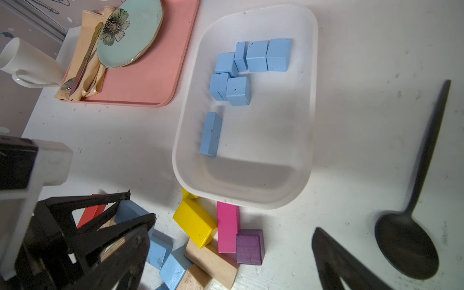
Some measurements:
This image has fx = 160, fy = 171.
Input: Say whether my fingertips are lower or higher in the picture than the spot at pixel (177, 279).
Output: higher
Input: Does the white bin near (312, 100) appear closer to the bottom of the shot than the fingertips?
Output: no
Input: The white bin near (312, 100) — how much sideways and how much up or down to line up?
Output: right 8.5 centimeters, up 4.9 centimeters
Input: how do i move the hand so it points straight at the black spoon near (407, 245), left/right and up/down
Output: right 17.1 centimeters, down 6.7 centimeters
